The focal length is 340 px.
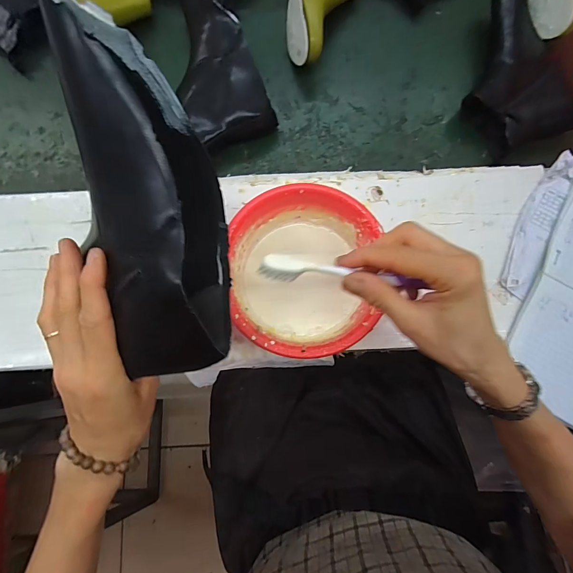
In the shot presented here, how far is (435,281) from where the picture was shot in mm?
244

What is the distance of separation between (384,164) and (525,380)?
35.1cm

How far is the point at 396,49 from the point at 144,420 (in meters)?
0.631

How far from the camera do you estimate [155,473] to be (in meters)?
1.100

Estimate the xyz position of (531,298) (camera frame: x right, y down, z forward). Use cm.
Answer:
(31.3, 1.4, 43.4)

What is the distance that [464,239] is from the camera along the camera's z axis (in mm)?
455

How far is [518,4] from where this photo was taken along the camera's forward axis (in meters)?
0.502

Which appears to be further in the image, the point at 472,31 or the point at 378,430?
the point at 472,31

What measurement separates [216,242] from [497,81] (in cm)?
49.6

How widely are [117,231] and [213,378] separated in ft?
1.106

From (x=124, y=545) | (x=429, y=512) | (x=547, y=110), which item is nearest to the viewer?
(x=429, y=512)

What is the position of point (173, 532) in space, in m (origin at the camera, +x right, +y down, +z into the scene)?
(-0.355, 0.772, 1.089)

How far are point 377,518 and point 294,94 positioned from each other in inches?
21.83

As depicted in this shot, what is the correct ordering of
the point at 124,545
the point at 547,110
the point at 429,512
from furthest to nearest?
1. the point at 124,545
2. the point at 547,110
3. the point at 429,512

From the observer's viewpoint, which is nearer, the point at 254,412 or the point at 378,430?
the point at 378,430

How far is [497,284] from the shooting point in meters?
0.449

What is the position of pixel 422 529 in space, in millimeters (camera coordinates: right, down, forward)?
(110, 195, 279)

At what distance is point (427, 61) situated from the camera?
21.17 inches

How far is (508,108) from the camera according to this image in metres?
0.475

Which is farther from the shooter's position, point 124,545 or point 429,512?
point 124,545

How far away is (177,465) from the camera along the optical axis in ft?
3.688

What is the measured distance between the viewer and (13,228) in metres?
0.450

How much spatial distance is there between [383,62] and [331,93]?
0.315 feet
